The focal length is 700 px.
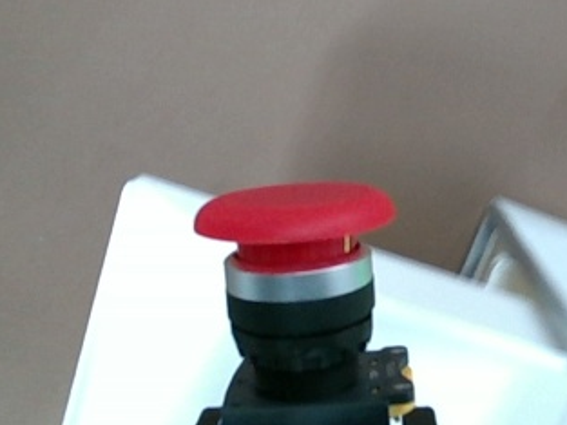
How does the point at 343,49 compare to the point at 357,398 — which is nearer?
the point at 357,398

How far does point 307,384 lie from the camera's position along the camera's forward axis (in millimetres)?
143

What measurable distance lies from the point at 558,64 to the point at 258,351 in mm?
338

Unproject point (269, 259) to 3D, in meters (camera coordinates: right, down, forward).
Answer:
(-0.003, 0.009, 0.142)

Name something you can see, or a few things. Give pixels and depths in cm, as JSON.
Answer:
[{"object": "red button", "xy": [296, 217], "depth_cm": 13.8}]

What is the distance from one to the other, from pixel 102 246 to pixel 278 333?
0.373m

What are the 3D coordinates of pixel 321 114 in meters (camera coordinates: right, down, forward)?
(0.025, -0.062, 0.442)

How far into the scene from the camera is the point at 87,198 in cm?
48.3

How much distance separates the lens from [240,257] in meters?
0.148

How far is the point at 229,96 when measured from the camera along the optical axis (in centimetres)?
44.8

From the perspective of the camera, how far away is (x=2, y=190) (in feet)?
1.606

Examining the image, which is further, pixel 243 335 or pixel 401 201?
pixel 401 201

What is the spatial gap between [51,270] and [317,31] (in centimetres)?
24.6

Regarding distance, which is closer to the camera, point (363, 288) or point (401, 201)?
point (363, 288)

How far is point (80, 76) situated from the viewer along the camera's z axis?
45.8 cm

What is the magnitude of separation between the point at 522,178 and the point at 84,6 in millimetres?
295

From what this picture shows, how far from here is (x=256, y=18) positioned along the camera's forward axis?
430mm

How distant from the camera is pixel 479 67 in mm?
418
